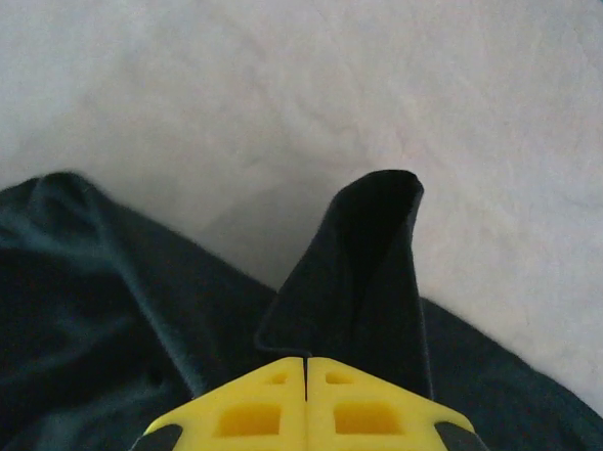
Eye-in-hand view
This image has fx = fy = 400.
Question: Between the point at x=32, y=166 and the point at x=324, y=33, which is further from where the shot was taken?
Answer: Probably the point at x=324, y=33.

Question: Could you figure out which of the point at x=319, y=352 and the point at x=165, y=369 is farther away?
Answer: The farther one is the point at x=165, y=369.

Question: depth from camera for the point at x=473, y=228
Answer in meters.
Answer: Maybe 0.299m.

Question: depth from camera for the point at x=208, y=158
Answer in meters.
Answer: That's 0.228m.

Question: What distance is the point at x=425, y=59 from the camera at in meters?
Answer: About 0.273m.

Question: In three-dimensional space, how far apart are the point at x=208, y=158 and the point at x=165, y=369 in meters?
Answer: Around 0.118m.

